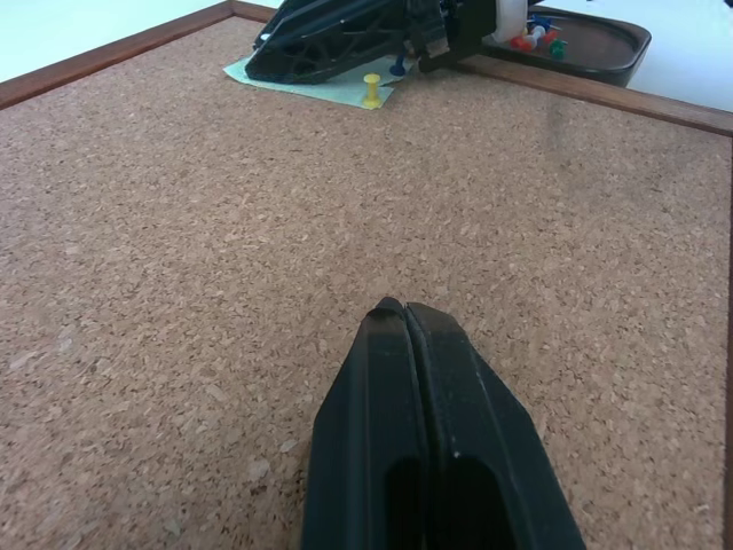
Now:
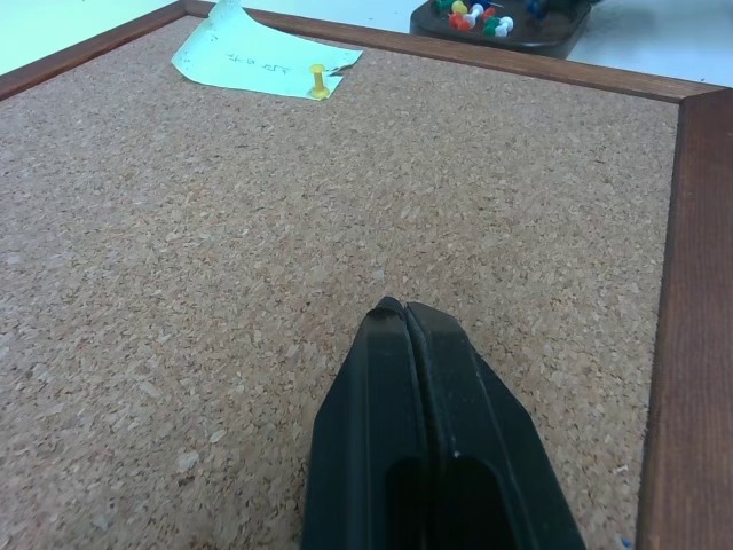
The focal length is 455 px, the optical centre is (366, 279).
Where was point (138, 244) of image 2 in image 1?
[196, 243]
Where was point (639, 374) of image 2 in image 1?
[712, 409]
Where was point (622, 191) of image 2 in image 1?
[681, 222]
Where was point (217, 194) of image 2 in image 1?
[273, 197]
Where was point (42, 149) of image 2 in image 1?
[96, 140]
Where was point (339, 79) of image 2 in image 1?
[390, 90]
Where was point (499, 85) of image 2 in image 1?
[551, 106]
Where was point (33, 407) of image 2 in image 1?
[99, 403]
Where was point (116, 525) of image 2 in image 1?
[188, 532]
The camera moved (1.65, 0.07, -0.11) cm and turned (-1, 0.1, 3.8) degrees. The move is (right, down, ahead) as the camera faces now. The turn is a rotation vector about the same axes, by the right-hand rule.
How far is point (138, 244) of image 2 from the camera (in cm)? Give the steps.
In image 1: (196, 243)
Lens distortion: small
With the camera's turn undone = (196, 243) rotated by (1, -0.1, -3.8) degrees = (193, 246)
Parallax in x = 193 - 138 = 55 px
Pixels from centre = 193 - 366 = -173 px
Depth = (focal length × move right - pixels from centre × move ahead) / parallax = (455 × 1.65 - (-173) × (-0.11)) / 55 = (750.75 - 19.03) / 55 = 731.72 / 55 = 13.3 cm
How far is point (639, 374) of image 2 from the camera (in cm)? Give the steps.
In image 1: (712, 409)
Lens distortion: small
With the camera's turn undone = (712, 409) rotated by (1, -0.1, -3.8) degrees = (717, 377)
Parallax in x = 717 - 639 = 78 px
Pixels from centre = 717 - 366 = 351 px
Depth = (focal length × move right - pixels from centre × move ahead) / parallax = (455 × 1.65 - 351 × (-0.11)) / 78 = (750.75 - (-38.61)) / 78 = 789.36 / 78 = 10.1 cm
